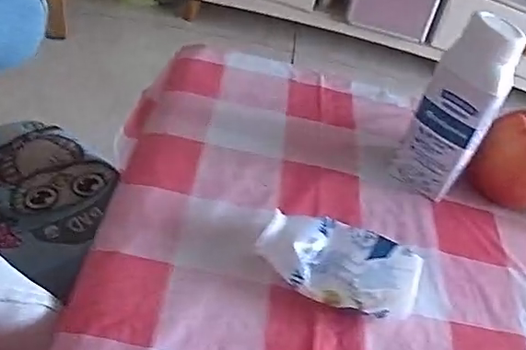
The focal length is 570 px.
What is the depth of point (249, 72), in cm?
45.9
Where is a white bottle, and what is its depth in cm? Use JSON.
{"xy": [463, 99], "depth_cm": 33.4}
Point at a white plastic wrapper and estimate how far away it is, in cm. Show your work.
Pixel: (341, 265)
Endpoints: (258, 239), (417, 289)
Size in the image = √((417 − 258)² + (289 − 239)²) = 167 px
True size ≈ 8.9 cm
Depth = focal length × true size ÷ size in the image = 570 × 8.9 ÷ 167 = 30.4 cm
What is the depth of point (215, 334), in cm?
28.3
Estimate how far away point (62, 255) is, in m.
0.528
